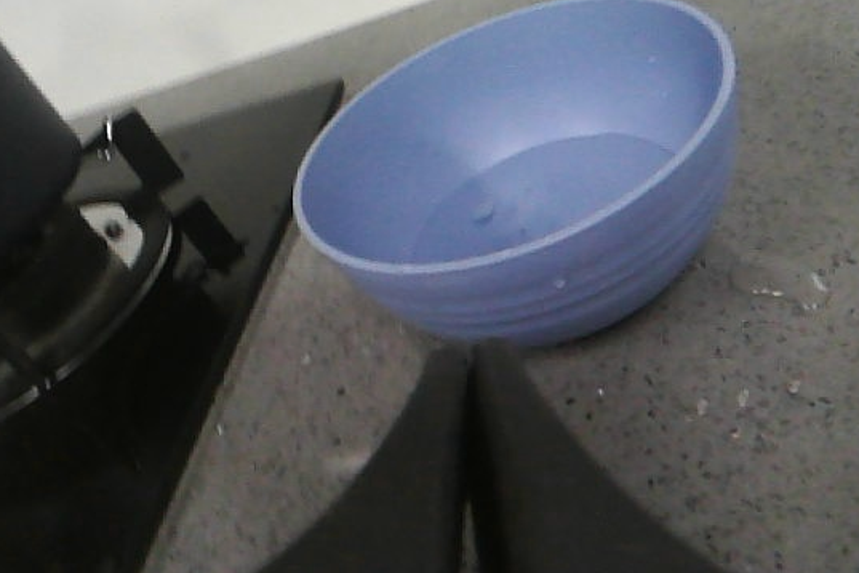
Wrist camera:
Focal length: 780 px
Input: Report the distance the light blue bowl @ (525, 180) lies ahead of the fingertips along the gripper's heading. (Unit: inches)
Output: approximately 8.2 inches
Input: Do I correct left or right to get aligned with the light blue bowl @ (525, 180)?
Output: right
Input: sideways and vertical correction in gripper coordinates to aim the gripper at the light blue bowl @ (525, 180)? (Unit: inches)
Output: right: 1.0 inches; down: 1.6 inches
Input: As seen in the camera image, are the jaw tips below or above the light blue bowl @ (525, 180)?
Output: below
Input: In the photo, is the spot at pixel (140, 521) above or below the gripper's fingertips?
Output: below
